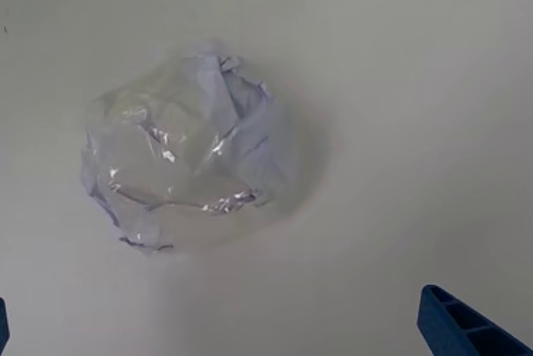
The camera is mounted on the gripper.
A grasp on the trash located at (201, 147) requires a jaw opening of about 2.8 inches.
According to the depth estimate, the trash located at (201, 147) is 7.0 inches from the camera.
